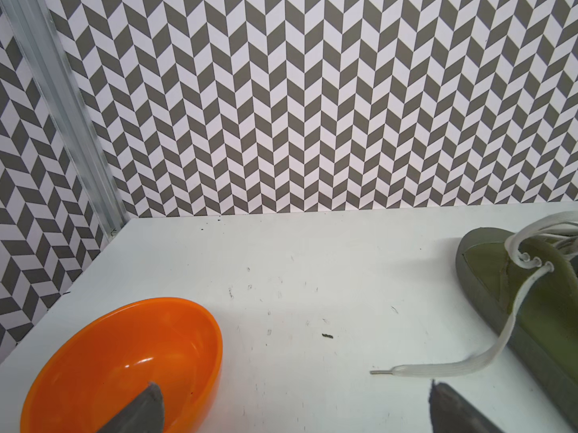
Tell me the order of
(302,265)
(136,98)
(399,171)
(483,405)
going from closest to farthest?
(483,405), (302,265), (136,98), (399,171)

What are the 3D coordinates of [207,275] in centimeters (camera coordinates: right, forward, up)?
(-9.9, 32.0, -6.8)

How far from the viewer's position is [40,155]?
348 millimetres

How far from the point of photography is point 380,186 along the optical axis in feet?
1.542

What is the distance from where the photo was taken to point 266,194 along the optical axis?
1.520ft

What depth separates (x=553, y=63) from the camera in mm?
409

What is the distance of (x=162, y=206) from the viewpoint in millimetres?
465

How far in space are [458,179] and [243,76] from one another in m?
0.382

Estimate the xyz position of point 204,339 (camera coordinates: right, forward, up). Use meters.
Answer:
(-0.066, 0.202, -0.091)

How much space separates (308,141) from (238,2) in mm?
189

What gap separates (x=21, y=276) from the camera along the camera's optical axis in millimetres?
310

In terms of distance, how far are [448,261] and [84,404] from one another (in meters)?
0.385

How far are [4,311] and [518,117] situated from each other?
29.05 inches

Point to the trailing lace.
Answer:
(458, 366)

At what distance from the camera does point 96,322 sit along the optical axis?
0.191 metres

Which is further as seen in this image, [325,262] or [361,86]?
[361,86]

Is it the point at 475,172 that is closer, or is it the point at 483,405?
the point at 483,405

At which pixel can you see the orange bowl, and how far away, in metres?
[126, 356], 0.206 metres

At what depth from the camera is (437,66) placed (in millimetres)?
401
